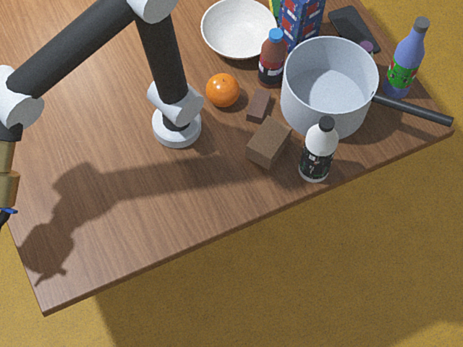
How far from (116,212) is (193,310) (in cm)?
74.0

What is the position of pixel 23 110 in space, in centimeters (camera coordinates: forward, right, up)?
(125.7, -35.6, 10.7)

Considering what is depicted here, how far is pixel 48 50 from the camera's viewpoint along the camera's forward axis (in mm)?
1204

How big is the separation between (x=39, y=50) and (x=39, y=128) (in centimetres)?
39.4

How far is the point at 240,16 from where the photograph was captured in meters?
1.735

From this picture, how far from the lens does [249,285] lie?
219.8cm

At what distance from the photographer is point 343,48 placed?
1.610 meters

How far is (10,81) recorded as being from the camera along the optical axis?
1242 millimetres

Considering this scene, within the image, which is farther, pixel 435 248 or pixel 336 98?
pixel 435 248

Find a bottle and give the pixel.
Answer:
(318, 150)

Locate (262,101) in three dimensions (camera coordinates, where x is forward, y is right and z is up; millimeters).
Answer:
(1611, 69, 158)

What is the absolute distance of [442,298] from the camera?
7.223ft

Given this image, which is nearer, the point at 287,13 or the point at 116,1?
the point at 116,1

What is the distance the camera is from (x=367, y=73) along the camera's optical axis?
5.269 feet

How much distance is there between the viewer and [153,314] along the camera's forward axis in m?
2.145

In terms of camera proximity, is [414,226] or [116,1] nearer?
[116,1]

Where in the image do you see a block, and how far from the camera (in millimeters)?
[258,106], 1604 millimeters

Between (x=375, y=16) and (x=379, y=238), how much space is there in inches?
34.87

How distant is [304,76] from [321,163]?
28.3cm
